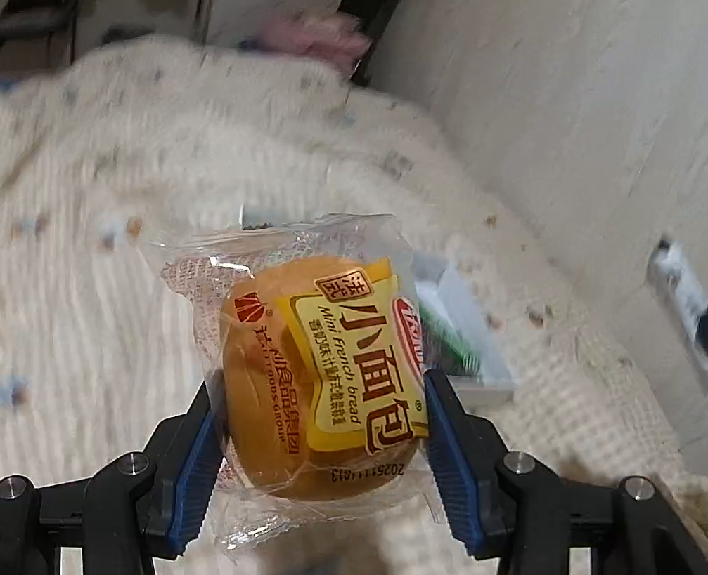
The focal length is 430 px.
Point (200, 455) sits 8.0 cm from the camera.
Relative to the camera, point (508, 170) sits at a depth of 100.6 cm.
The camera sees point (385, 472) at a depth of 9.4 cm.
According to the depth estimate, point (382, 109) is 113.3 cm from the camera.
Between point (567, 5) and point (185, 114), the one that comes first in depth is point (185, 114).
